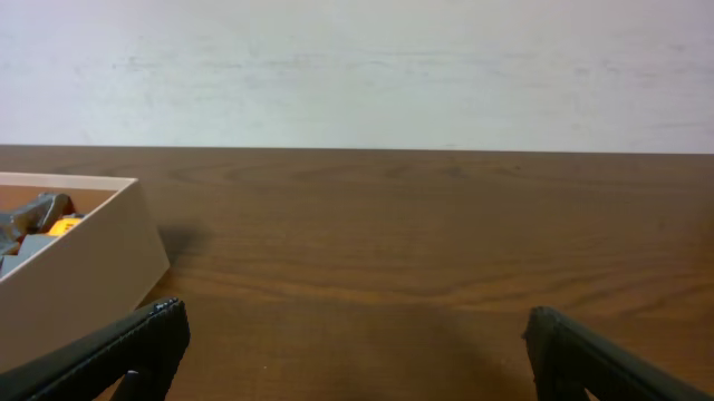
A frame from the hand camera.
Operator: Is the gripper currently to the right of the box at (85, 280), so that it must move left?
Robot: yes
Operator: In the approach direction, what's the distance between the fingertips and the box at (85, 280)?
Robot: around 5.5 inches
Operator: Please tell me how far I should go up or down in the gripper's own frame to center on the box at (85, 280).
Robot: down: 3.6 inches
